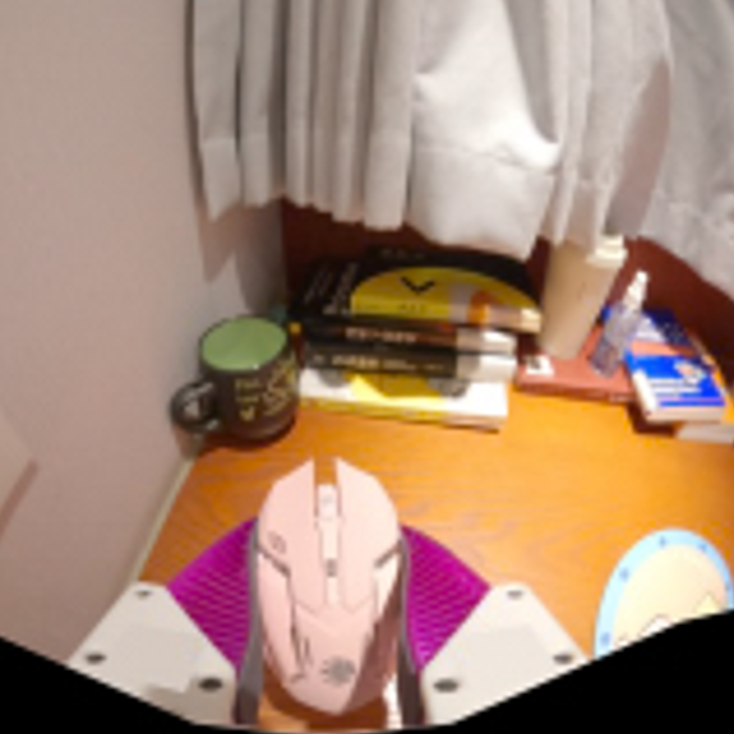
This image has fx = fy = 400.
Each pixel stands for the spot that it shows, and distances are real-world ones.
direct distance the spot at (353, 597)–the spot at (182, 113):
33.7 cm
farther target (the spot at (353, 597), the spot at (274, 343)):
the spot at (274, 343)
true distance the spot at (274, 343) to the spot at (482, 90):
26.5 cm
farther from viewpoint the spot at (519, 616) vs the spot at (182, 113):
the spot at (182, 113)
the spot at (122, 367) camera distance:
24.1 cm
